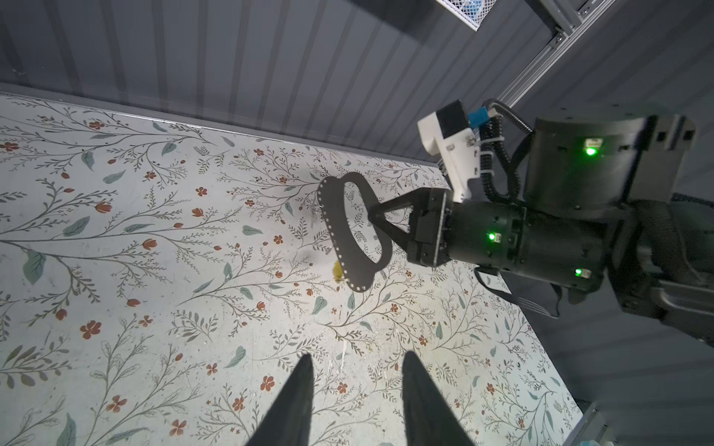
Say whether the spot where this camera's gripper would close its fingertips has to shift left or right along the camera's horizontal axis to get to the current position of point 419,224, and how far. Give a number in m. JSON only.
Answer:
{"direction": "right", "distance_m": 0.056}

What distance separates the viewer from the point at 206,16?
38.7cm

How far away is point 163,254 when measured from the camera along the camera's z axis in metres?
0.34

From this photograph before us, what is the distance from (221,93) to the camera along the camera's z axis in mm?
486

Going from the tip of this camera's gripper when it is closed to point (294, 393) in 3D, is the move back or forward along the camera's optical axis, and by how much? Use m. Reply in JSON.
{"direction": "back", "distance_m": 0.023}

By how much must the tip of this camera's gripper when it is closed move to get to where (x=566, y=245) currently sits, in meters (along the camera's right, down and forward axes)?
(0.155, -0.035, 0.090)

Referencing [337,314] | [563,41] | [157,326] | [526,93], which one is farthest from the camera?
[526,93]

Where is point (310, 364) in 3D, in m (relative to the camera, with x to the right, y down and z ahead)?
(-0.017, 0.048, 0.089)

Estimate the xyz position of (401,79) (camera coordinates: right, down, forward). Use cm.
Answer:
(10.7, -31.8, 59.4)

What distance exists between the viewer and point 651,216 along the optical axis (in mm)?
151

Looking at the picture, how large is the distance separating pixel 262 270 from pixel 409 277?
29.9cm

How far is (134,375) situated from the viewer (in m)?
0.27

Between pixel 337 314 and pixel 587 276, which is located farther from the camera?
pixel 337 314

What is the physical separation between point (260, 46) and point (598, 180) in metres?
0.51

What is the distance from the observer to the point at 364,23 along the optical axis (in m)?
0.47

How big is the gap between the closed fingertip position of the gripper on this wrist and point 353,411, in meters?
0.32

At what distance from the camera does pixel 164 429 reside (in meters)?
0.26

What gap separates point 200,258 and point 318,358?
8.47 inches

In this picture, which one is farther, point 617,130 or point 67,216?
point 67,216

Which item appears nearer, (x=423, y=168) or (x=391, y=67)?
(x=391, y=67)

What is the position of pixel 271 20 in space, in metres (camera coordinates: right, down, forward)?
(-0.143, -0.316, 0.419)

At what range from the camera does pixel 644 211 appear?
0.15 m

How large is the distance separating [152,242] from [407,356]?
1.261ft

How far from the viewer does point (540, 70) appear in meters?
0.68

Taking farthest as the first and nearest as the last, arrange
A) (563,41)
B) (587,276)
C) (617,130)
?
1. (563,41)
2. (587,276)
3. (617,130)

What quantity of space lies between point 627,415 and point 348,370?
674 mm

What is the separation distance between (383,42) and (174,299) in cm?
55.3
